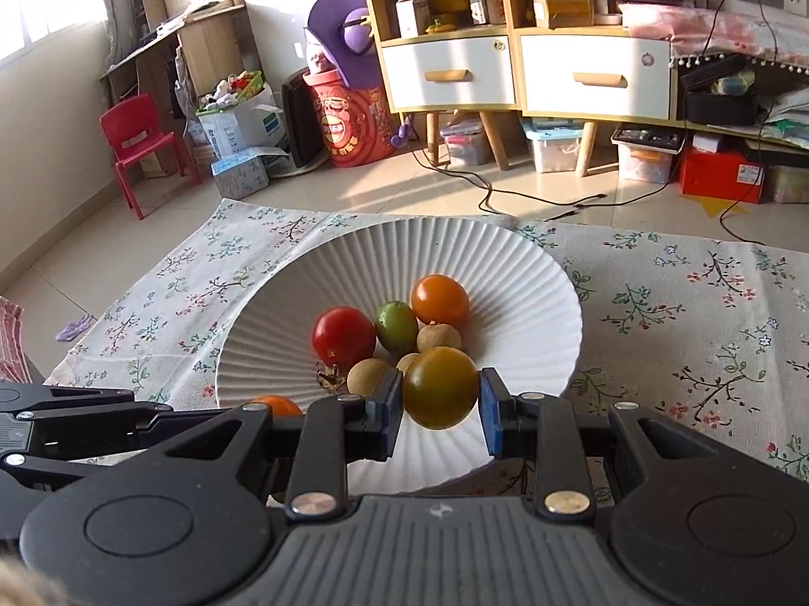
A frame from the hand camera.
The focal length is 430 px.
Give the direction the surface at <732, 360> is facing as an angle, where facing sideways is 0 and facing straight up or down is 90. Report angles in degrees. About 90 degrees
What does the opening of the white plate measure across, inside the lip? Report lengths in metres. About 0.189 m
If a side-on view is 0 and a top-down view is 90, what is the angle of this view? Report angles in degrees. About 40 degrees
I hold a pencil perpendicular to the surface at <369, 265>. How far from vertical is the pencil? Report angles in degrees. About 27 degrees
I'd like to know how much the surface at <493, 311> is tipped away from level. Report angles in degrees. About 24 degrees
